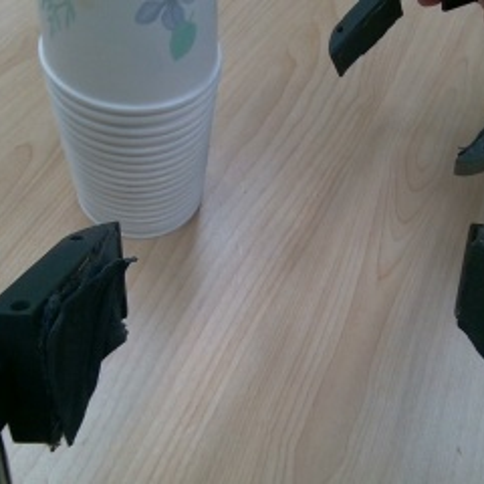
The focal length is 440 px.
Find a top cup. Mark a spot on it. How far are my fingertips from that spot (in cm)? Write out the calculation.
Where the fingertips would meet: pixel (285, 271), depth ~ 11.4 cm
Top cup: pixel (130, 49), depth ~ 14.4 cm
Forward = object depth - fingertip depth = 14.4 - 11.4 = 3.0 cm
Right of the fingertips ~ -4.9 cm
Down from the fingertips ~ -7.1 cm
Straight-line distance = sqrt(forward**2 + right**2 + down**2) = sqrt(3.0**2 + (-4.9)**2 + (-7.1)**2) = 9.1 cm
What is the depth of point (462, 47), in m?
0.389
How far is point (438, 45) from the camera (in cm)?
38.4
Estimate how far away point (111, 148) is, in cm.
18.1
